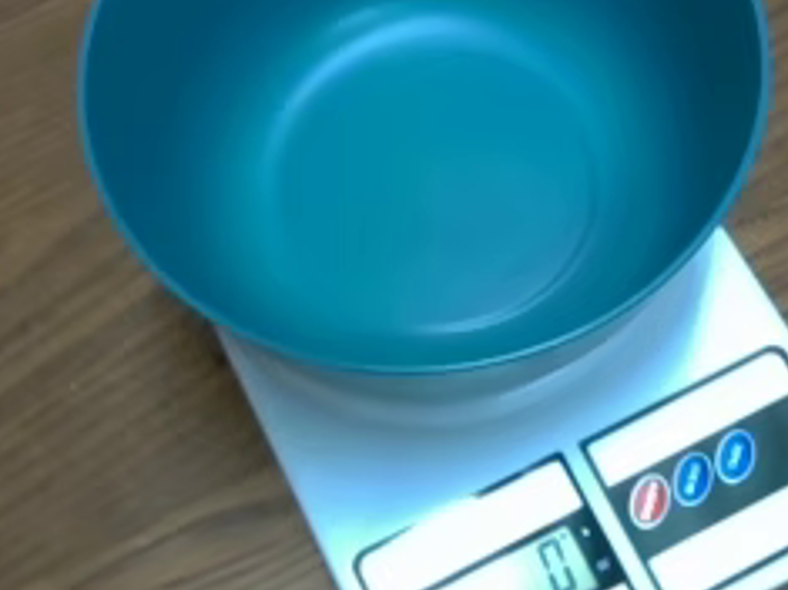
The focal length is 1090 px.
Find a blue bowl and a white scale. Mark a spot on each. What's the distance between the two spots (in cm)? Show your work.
Blue bowl: pixel (427, 38), depth ≈ 33.3 cm
White scale: pixel (561, 514), depth ≈ 31.3 cm
Gap in the image plane ≈ 15.0 cm
Depth gap = 33.3 − 31.3 = 2.0 cm
Distance = √(gap in the image plane² + depth gap²) = √(15.0² + 2.0²) = 15.1 cm
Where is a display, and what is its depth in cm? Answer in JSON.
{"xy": [534, 581], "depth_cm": 30.9}
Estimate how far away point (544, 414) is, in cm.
31.9
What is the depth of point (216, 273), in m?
0.294
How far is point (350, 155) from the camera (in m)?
0.325
